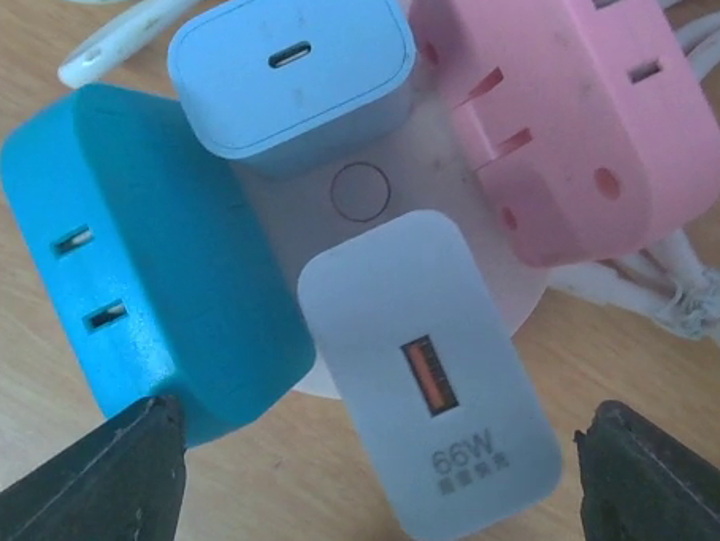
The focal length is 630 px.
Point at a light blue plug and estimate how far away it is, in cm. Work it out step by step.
Position in the image: (141, 232)
Edge pixels: (76, 92), (232, 429)
Span in pixels = sqrt((232 - 76)^2 + (429 - 92)^2) = 371 px
True span ≈ 6.0 cm
Depth = focal length * true span / span in pixels = 630 * 6.0 / 371 = 10.2 cm
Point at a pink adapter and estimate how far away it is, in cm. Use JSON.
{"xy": [585, 126], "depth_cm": 10.5}
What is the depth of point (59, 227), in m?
0.10
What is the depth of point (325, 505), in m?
0.18
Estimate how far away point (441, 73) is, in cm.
14.3
